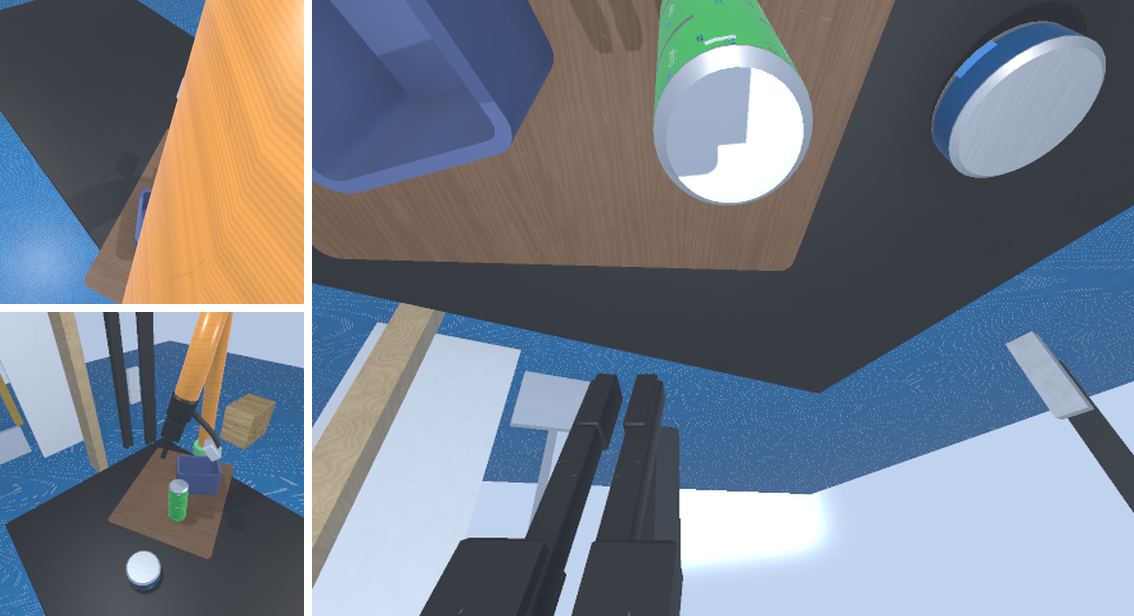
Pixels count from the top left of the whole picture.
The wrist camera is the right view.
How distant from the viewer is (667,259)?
13.35 inches

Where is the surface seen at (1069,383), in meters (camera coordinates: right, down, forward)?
(1.934, 0.427, 2.033)

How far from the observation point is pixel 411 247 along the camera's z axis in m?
0.302

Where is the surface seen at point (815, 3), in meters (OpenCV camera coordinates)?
(0.050, -0.167, 0.199)

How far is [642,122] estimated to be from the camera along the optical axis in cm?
24.1

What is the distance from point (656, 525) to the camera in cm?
248.3

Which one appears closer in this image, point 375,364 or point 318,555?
point 318,555

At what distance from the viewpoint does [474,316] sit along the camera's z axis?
377 millimetres

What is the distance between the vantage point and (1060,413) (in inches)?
79.99

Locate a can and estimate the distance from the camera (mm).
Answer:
(727, 101), 109 mm

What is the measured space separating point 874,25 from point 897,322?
337 millimetres

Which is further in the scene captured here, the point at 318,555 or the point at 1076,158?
the point at 318,555

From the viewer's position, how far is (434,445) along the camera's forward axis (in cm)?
149.8

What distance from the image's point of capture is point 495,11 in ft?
0.512

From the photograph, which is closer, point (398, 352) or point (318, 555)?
point (318, 555)

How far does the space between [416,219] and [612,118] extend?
18.0 centimetres

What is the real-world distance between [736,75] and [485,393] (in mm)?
2010

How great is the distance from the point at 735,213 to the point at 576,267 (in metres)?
0.155
